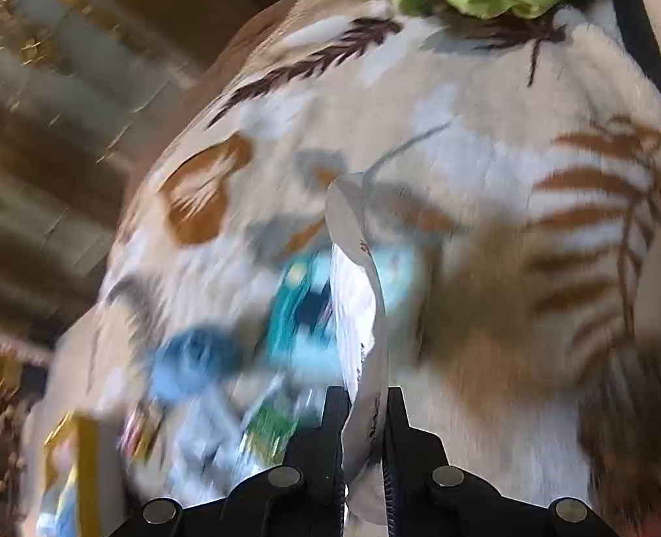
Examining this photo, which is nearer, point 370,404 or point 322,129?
point 370,404

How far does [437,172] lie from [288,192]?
108mm

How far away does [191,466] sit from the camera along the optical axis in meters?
0.191

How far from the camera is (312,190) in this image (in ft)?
0.827

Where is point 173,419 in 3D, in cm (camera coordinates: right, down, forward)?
(-11.1, 10.2, 25.0)

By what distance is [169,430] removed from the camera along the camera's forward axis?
0.250 meters

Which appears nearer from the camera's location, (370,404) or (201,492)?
(370,404)

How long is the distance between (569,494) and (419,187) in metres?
0.157

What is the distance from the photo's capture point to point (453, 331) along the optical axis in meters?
0.159

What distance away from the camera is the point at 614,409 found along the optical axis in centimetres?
10.9

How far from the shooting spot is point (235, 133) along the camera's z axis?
33.8cm

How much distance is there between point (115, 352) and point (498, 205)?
0.357 metres

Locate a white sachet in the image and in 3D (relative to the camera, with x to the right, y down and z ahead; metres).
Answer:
(362, 334), at (0.008, 0.017, 0.101)

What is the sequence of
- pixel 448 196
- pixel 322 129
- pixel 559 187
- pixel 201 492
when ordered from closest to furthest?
1. pixel 559 187
2. pixel 448 196
3. pixel 201 492
4. pixel 322 129

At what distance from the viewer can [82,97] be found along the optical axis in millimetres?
890

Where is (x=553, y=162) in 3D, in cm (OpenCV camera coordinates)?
(9.8, -4.9, 15.5)

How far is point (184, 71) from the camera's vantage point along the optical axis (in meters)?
0.878

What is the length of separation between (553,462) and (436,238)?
11.1 centimetres
